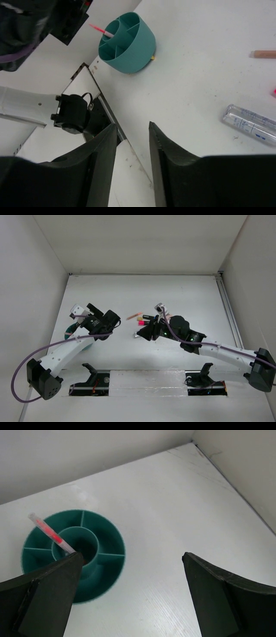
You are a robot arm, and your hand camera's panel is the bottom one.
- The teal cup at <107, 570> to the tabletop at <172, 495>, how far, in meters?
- Around 0.281 m, point to point.
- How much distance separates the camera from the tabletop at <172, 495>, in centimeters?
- Estimated at 47.1 cm.
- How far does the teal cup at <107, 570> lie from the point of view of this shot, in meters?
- I'd say 0.319 m.
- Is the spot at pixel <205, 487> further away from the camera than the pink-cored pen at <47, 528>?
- Yes
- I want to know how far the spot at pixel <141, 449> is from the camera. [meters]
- Estimated at 0.513 m.
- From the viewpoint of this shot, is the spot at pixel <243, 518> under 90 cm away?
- Yes
